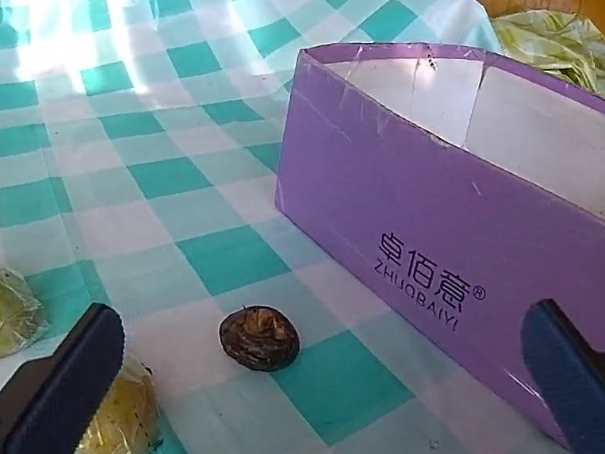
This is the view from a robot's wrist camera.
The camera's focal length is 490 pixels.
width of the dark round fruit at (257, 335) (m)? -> 0.037 m
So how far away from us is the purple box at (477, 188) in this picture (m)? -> 0.211 m
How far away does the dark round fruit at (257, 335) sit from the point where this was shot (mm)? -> 226 mm
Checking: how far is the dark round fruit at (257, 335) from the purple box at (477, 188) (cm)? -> 12.4 cm
